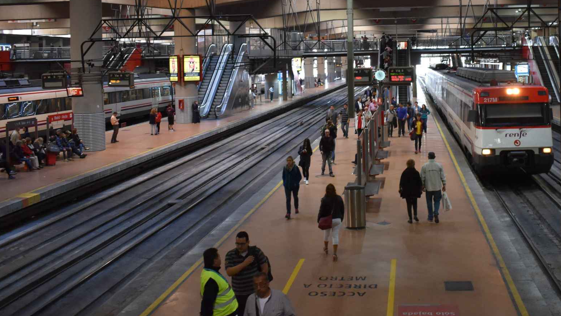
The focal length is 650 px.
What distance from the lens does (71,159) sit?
87.0ft

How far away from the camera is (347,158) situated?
25.1 m

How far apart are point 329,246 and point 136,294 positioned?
390 cm

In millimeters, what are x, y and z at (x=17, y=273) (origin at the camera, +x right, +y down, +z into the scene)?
(-5392, 2367, 13220)

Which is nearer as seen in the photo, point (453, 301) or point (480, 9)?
point (453, 301)

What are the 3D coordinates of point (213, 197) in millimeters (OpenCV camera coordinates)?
(-2091, 1238, 20316)

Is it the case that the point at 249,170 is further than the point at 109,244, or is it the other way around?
the point at 249,170

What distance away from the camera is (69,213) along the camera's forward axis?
18.4 m

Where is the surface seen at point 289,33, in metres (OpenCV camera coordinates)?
(0.73, -10.54, 54.78)

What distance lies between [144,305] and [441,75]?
110 feet

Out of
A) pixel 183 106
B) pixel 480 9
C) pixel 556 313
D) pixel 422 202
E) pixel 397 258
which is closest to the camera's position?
pixel 556 313

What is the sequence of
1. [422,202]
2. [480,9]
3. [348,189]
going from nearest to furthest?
[348,189], [422,202], [480,9]

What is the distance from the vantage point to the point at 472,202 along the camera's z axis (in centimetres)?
1669

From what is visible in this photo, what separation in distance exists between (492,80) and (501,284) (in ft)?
37.3

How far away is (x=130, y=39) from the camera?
67.2 metres

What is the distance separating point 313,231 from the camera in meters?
14.4

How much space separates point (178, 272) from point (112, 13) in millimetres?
40343

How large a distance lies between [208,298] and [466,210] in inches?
412

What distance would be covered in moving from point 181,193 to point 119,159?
19.4ft

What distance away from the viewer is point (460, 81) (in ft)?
91.3

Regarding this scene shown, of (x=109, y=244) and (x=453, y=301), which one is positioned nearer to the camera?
(x=453, y=301)

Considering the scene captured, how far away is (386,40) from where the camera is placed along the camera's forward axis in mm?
44384

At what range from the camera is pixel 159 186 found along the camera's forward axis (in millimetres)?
22331
